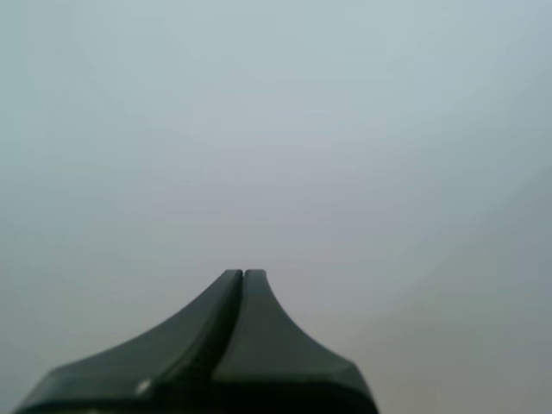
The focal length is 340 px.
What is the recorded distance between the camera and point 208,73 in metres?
0.468

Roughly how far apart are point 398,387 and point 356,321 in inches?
4.45

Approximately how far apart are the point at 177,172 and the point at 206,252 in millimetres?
121

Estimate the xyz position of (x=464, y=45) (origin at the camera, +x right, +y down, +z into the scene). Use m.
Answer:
(0.254, -0.216, 0.460)

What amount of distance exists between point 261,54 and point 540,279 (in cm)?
50.5

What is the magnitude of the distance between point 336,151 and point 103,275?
1.242ft

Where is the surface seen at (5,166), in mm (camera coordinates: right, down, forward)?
(-397, -51, 481)

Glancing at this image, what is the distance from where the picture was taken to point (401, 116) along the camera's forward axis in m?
0.470

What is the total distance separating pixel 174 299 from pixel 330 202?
26.4 centimetres

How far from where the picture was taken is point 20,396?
1.598 feet

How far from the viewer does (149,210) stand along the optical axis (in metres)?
0.480

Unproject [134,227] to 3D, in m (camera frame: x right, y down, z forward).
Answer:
(-0.208, 0.036, 0.481)

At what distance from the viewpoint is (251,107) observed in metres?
0.471

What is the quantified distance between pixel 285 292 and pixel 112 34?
1.444ft

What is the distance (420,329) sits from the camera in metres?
0.478

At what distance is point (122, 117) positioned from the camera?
0.475 meters

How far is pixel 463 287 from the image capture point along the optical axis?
477mm

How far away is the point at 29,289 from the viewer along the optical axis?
48.4 cm
